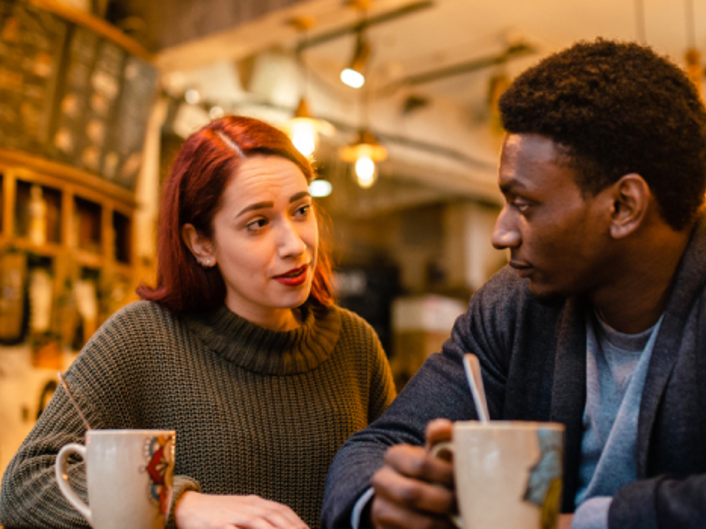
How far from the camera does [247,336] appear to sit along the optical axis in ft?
5.04

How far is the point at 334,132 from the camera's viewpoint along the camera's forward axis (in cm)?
656

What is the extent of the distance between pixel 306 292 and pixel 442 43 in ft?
16.5

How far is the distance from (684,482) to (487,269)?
857 cm

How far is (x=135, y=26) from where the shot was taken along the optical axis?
4.65 m

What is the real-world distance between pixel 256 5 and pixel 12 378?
6.91 ft

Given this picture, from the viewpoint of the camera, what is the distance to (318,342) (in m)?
1.61

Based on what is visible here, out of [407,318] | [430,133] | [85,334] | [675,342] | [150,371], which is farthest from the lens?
[407,318]

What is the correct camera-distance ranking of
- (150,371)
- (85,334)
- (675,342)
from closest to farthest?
(675,342) → (150,371) → (85,334)

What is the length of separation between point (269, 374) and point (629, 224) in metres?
0.72

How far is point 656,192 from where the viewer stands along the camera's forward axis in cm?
106

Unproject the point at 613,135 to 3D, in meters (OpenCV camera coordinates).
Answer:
(0.30, -0.15, 1.03)

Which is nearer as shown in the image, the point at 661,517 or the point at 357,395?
the point at 661,517

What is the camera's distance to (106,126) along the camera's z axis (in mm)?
4231

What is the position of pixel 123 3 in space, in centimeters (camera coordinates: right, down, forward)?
(-123, -139, 470)

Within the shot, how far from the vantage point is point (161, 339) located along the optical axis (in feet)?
4.96

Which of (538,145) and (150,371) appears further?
(150,371)

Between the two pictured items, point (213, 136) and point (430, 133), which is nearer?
point (213, 136)

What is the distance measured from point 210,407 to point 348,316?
1.29ft

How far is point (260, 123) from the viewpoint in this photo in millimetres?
1630

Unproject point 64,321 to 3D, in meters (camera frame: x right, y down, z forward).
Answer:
(-1.28, 0.25, 3.89)

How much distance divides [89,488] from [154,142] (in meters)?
4.15

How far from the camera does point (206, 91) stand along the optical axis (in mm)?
5517
